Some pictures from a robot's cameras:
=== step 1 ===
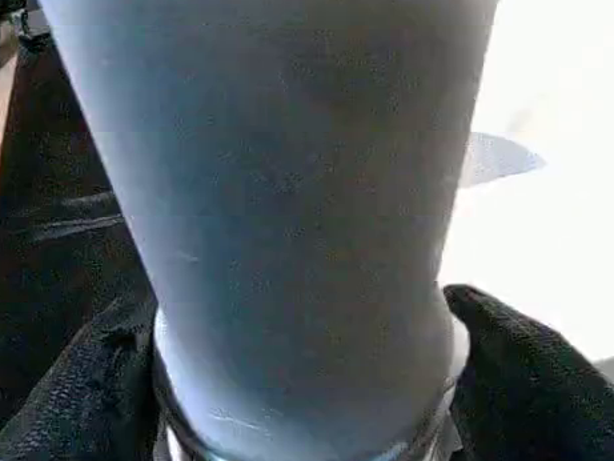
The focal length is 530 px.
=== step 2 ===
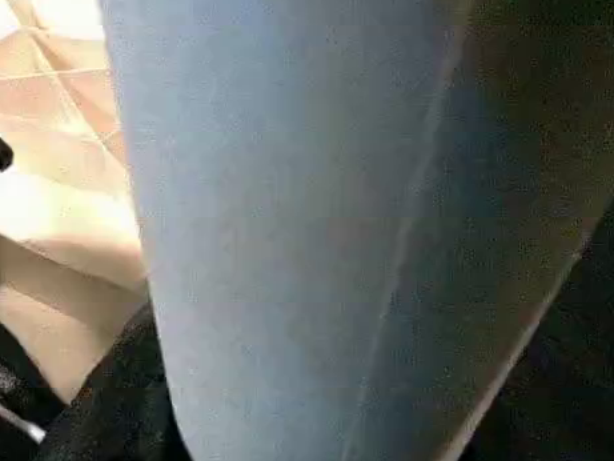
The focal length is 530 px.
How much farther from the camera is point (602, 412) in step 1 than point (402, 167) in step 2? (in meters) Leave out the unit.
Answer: 0.026
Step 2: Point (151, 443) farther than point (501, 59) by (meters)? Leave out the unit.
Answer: 0.033
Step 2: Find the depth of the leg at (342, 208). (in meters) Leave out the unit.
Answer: 0.044
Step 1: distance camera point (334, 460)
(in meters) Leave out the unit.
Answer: 0.079
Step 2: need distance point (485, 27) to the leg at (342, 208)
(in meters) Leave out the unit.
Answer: 0.016
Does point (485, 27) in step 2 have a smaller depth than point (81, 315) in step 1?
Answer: yes
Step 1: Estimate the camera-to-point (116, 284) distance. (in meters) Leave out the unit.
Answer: 0.182
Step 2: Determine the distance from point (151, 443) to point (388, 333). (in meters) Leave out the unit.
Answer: 0.041
